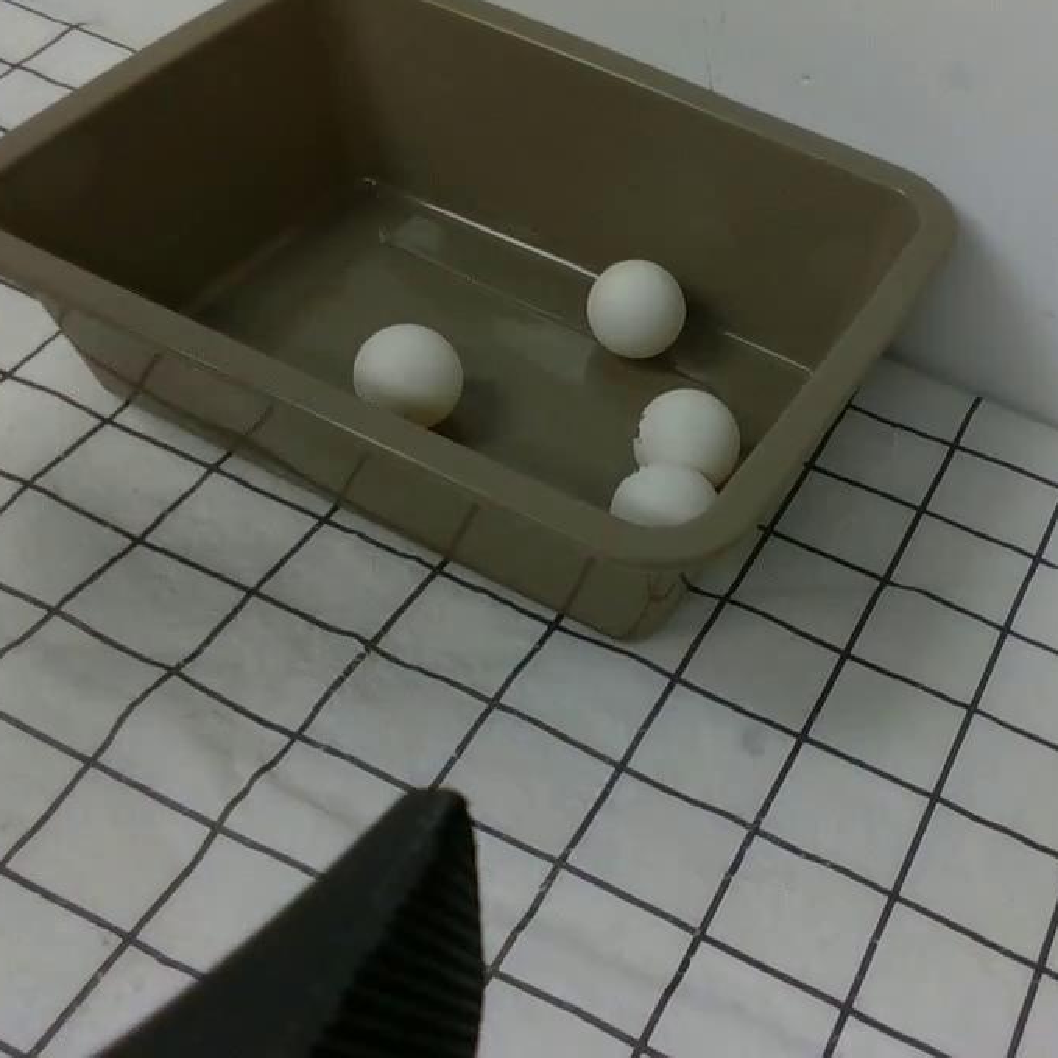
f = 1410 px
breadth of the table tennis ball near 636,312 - 4 centimeters.
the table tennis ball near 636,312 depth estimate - 57 centimeters.
